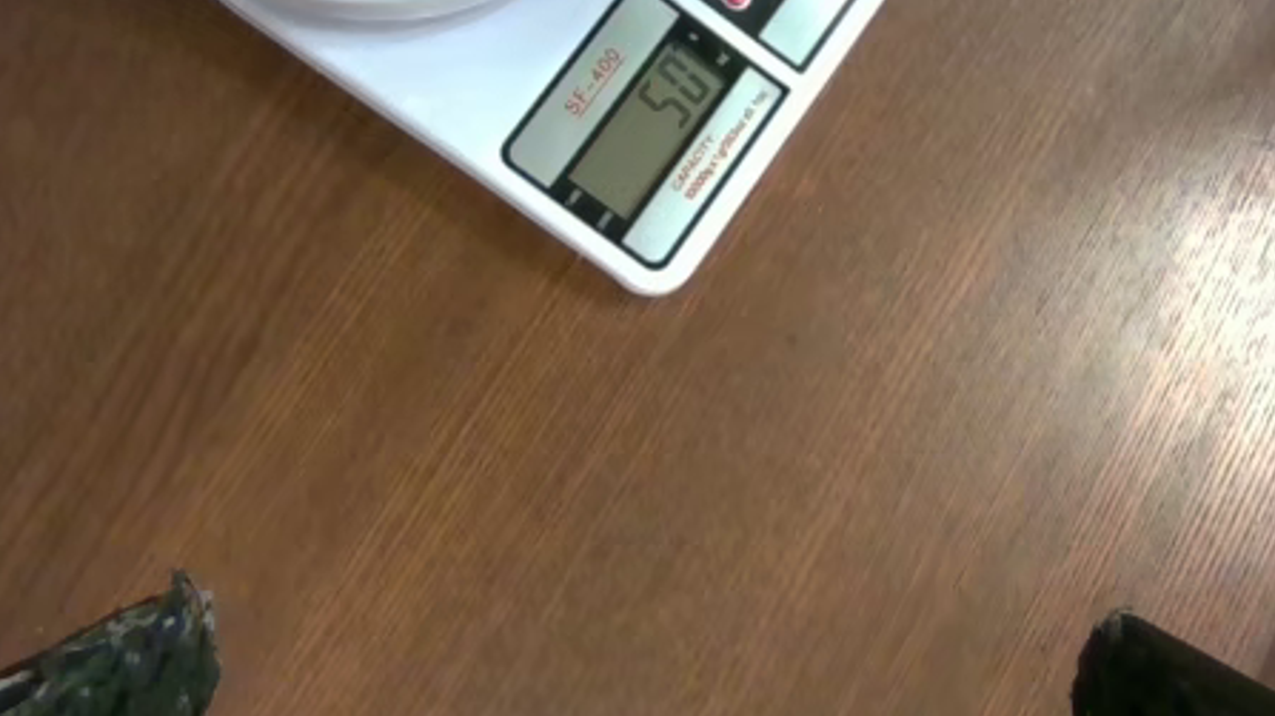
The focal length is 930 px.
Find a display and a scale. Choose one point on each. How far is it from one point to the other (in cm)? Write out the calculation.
Display: at (674, 98), depth ≈ 26.5 cm
Scale: at (591, 9), depth ≈ 26.3 cm
Difference across the image ≈ 3.4 cm
Depth difference = 26.5 − 26.3 = 0.2 cm
Distance = √(difference across the image² + depth difference²) = √(3.4² + 0.2²) = 3.4 cm
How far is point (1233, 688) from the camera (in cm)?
7.6
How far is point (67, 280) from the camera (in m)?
0.27
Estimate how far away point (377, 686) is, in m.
0.25
